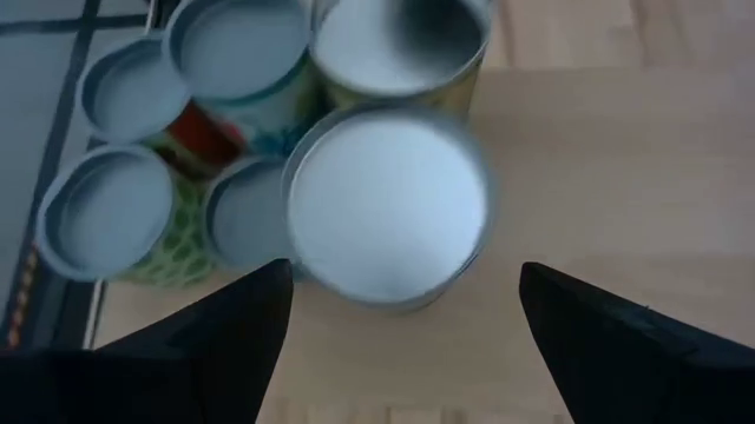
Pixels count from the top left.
[request] width of the white-topped can seen at (387, 206) in m? Reply in plain English.
[reply] The estimated width of the white-topped can seen at (387, 206) is 0.064 m.
